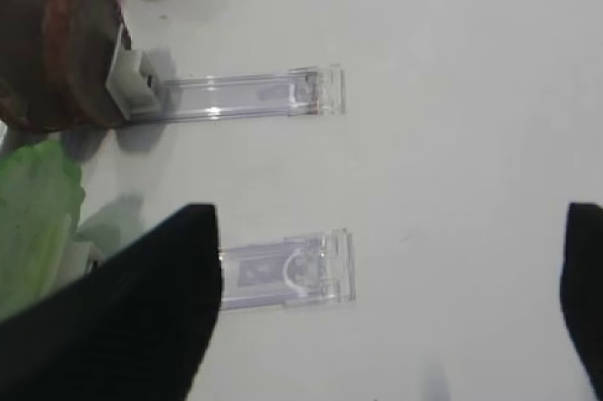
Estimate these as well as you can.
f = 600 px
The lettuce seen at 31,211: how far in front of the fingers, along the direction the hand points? Roughly 13.6 cm
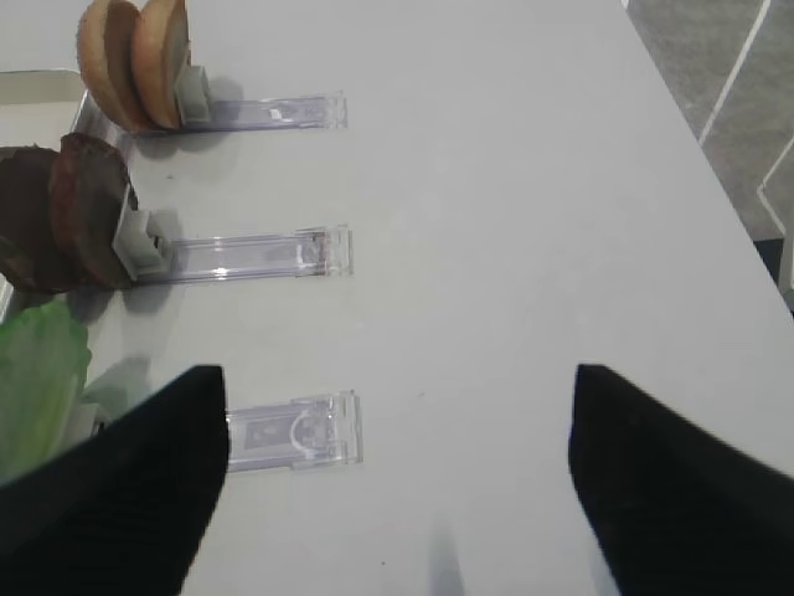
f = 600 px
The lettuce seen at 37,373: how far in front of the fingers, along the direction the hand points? Roughly 13.6 cm
